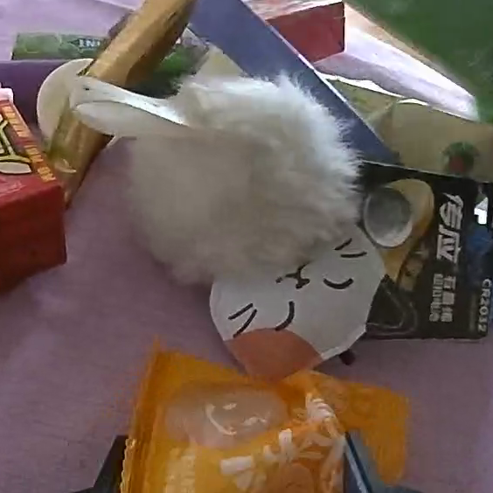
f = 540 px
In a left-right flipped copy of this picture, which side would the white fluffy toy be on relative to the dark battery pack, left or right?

right

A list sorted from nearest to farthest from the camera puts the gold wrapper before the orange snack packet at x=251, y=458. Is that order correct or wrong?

wrong

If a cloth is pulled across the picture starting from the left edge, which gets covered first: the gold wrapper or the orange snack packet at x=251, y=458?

the gold wrapper

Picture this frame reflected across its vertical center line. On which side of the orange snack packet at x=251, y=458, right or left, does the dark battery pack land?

left

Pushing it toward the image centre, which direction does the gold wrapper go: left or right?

right

